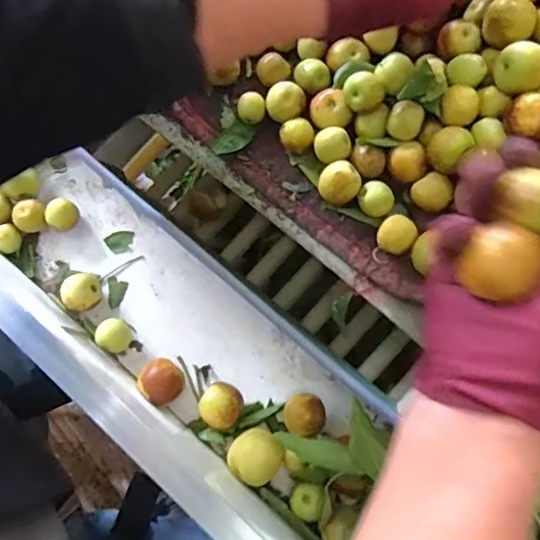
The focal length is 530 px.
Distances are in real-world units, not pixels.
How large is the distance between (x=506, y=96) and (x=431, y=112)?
2.26 inches

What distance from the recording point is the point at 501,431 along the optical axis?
0.825ft

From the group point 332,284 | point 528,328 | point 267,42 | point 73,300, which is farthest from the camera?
point 332,284

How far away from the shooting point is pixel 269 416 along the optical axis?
0.433m

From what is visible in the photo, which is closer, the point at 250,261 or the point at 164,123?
the point at 164,123

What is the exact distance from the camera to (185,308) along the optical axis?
1.522ft

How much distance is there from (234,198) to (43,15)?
1.120ft

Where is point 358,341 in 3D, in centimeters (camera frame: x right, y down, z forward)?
(9.2, 7.4, 55.7)

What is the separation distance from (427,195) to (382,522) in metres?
0.277

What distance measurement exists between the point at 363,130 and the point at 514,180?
0.631 feet

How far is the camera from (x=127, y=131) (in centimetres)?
55.4

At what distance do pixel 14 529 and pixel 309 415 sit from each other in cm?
22.9

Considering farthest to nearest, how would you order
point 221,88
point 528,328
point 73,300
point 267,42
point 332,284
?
point 332,284 > point 221,88 > point 73,300 > point 267,42 > point 528,328

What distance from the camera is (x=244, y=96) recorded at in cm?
47.2

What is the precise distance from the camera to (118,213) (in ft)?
1.593

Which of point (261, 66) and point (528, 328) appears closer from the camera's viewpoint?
point (528, 328)

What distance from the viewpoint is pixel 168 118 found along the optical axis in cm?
50.4

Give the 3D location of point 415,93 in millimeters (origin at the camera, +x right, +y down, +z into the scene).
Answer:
(120, -146, 436)

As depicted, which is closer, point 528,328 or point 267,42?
point 528,328

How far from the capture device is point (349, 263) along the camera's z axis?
18.24 inches

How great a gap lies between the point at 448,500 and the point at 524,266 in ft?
0.386

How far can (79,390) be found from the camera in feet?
1.149

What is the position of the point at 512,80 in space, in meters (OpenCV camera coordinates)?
(0.188, -0.147, 0.411)
